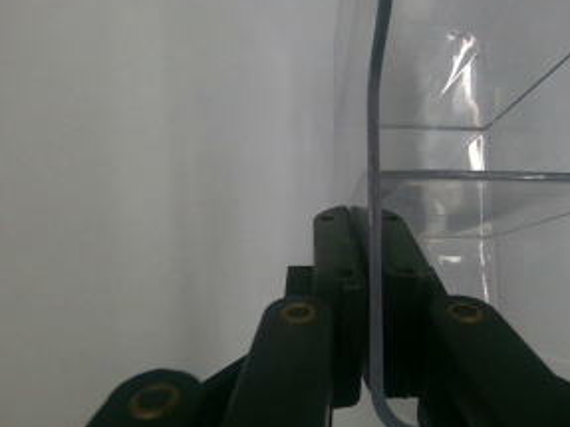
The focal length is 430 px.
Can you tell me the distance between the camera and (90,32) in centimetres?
19.0

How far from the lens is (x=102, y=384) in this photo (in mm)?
168

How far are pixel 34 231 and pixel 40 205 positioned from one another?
0.034 ft

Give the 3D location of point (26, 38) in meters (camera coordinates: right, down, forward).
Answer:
(-0.108, -0.074, 0.187)

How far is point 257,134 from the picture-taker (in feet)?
0.62

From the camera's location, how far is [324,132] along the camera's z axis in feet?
0.63

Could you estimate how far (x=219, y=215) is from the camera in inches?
7.18

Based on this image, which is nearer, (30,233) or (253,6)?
(30,233)

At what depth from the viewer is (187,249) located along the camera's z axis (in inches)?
7.05

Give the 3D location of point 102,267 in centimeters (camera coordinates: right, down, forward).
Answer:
(-7.2, 2.1, 17.5)

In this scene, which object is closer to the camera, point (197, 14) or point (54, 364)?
point (54, 364)

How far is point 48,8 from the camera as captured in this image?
0.623 ft

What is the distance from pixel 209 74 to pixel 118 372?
128 millimetres

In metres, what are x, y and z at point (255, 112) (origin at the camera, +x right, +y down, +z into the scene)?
(-0.013, -0.044, 0.191)

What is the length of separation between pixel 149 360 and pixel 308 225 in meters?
0.08

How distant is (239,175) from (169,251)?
0.139ft

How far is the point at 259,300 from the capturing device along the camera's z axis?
178 millimetres

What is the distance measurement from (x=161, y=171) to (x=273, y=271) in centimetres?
6.2

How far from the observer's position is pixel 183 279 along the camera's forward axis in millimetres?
177

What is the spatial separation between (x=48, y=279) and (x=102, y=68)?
9.0 centimetres

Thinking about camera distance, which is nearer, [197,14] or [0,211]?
[0,211]
